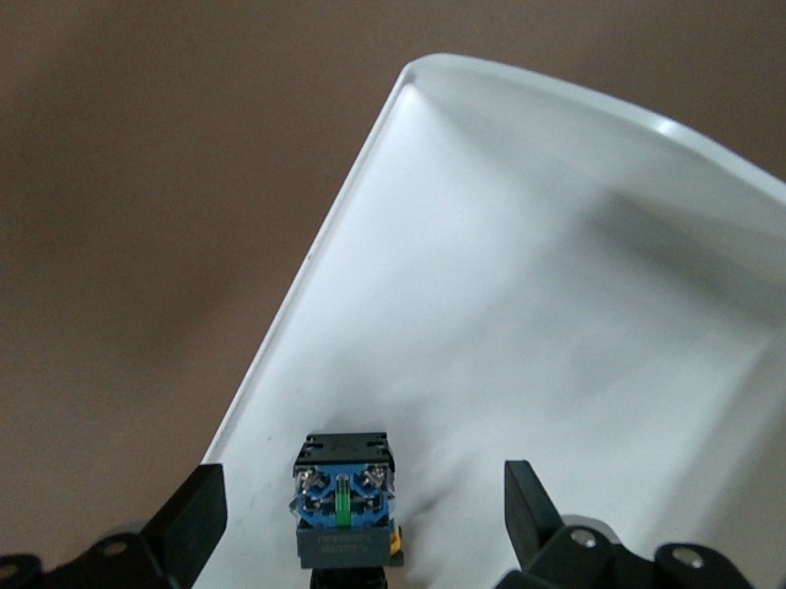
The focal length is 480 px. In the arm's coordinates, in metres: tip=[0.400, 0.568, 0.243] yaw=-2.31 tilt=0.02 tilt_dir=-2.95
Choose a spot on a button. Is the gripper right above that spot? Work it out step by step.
Button: at (345, 497)
Going straight down, the gripper lands at: (366, 446)
Offset right in the image: about -0.007 m
Offset up in the image: about -0.016 m
Image right, in the arm's axes = (cos(yaw), sin(yaw)) = (cos(-2.31), sin(-2.31)) = (-0.674, -0.739)
Image up, in the arm's axes = (-sin(yaw), cos(yaw)) = (0.739, -0.674)
Move = offset right * image right + offset up * image up = -0.007 * (-0.674, -0.739) + (-0.016) * (0.739, -0.674) = (-0.007, 0.016) m
Target = tip + move = (0.400, 0.568) + (-0.007, 0.016) = (0.393, 0.584) m
Distance to move = sqrt((-0.007)^2 + 0.016^2) = 0.017 m
Lined up (within 0.02 m)? 0.017 < 0.02, so yes
